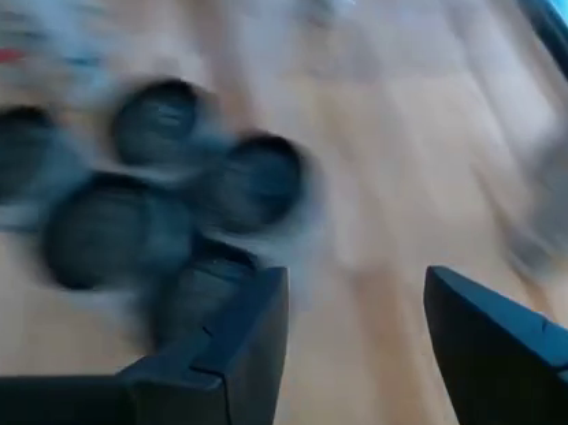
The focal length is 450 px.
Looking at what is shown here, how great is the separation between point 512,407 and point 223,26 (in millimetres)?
466

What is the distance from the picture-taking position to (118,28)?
0.46m

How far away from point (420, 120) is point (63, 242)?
324 mm

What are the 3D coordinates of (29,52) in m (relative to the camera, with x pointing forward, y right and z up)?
(0.357, -0.196, 0.124)

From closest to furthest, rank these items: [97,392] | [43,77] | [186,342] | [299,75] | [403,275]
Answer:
1. [97,392]
2. [186,342]
3. [403,275]
4. [43,77]
5. [299,75]

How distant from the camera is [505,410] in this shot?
0.07m

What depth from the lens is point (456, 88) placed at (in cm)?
42.4

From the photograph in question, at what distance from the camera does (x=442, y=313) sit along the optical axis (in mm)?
91

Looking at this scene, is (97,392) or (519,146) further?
(519,146)

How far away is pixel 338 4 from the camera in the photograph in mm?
473

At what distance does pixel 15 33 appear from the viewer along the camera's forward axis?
342 millimetres

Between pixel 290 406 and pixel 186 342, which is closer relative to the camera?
pixel 186 342

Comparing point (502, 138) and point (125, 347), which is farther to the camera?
point (502, 138)

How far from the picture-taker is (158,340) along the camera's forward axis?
6.52 inches

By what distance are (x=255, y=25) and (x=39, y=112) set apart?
0.30m

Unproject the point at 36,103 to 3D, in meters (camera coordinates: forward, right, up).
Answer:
(0.414, -0.220, 0.098)

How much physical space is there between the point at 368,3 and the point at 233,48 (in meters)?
0.16

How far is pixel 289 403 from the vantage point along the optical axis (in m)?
0.29

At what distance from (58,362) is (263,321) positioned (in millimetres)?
287

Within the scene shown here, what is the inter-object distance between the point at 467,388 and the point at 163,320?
11.7cm

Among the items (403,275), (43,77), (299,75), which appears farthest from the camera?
(299,75)

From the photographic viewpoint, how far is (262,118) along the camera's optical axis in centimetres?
40.6

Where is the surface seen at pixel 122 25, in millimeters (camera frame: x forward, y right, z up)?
(462, -163, 190)
